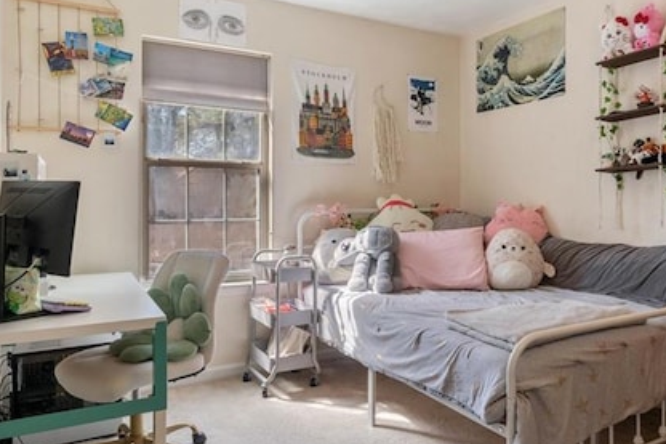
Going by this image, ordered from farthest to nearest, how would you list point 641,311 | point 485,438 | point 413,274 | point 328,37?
point 328,37 > point 413,274 > point 485,438 > point 641,311

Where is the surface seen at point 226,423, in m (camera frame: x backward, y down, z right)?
(-2.73, 1.00, -0.52)

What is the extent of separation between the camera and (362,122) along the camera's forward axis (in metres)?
3.85

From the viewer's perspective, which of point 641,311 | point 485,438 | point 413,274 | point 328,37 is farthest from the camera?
point 328,37

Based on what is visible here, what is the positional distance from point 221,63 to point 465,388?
255cm

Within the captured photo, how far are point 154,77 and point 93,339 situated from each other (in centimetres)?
155

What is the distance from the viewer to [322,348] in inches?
147

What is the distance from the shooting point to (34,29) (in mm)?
3019

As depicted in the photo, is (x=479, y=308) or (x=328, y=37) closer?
(x=479, y=308)

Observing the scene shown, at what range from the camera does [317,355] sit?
3.62 m

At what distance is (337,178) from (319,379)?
136 cm

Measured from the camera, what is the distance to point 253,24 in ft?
11.5

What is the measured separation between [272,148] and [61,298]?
1.70 metres

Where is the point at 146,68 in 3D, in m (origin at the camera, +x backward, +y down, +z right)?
(-3.28, -0.93, -1.12)

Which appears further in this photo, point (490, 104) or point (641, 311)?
point (490, 104)

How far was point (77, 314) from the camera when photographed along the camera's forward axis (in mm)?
1897

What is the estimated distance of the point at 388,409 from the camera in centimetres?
285

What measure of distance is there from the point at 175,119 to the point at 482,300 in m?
2.15

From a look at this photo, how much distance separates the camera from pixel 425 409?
281cm

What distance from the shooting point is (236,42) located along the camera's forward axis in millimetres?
3457

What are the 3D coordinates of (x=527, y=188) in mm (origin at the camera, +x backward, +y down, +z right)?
(-3586, -235, 1365)

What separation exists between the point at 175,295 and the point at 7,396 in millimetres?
948

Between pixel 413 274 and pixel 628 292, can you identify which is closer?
pixel 628 292
